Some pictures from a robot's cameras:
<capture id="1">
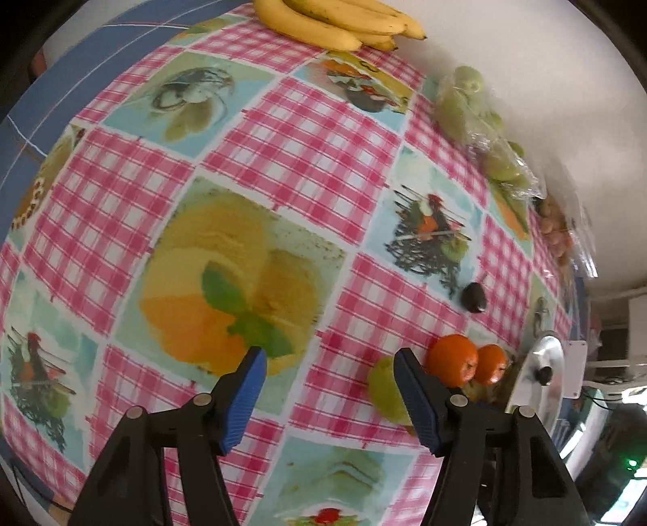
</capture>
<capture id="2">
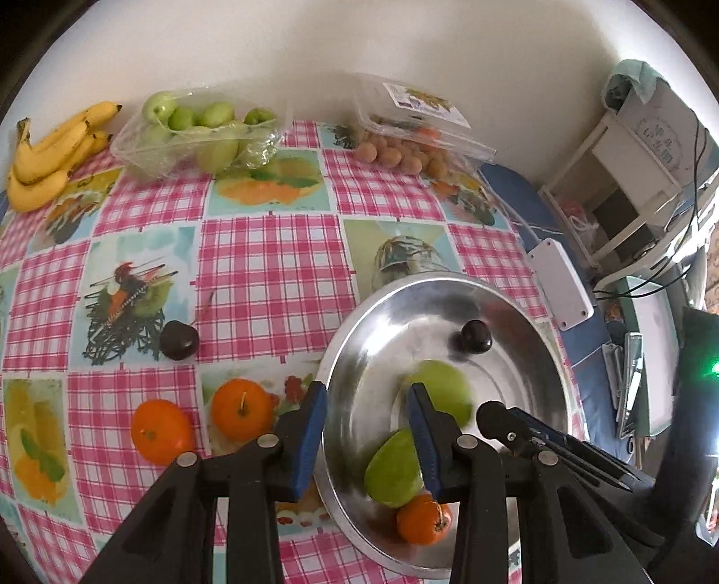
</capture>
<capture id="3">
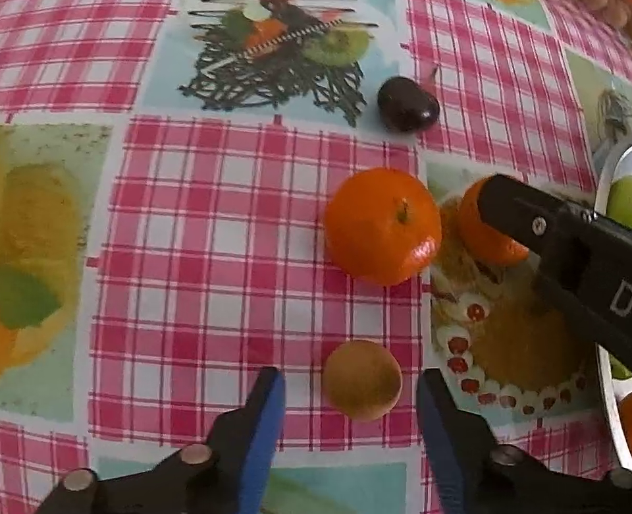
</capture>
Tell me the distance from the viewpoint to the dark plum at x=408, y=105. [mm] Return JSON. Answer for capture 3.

{"estimate_mm": 156}

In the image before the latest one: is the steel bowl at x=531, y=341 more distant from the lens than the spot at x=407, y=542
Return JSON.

{"estimate": true}

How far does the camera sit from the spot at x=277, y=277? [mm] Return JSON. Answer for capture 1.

{"estimate_mm": 149}

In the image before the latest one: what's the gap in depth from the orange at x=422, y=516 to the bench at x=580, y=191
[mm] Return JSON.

{"estimate_mm": 356}

